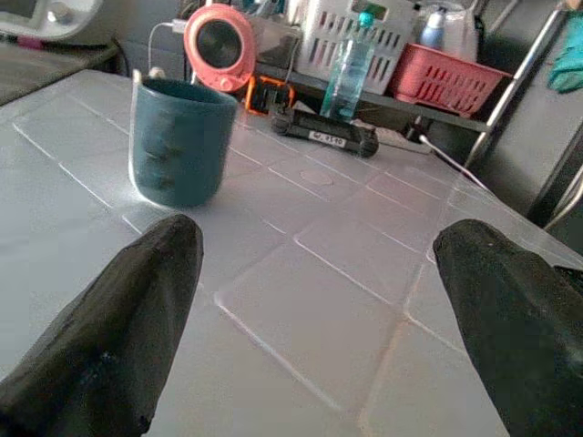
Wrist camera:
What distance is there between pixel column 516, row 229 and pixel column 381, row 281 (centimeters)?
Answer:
32.8
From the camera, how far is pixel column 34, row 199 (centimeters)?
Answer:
26.2
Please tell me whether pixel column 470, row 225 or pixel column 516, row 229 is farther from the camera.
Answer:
pixel column 516, row 229
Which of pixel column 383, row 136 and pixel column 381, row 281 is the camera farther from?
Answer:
pixel column 383, row 136
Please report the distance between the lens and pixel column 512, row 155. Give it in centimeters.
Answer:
85.6
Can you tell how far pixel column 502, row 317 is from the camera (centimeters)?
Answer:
7.2
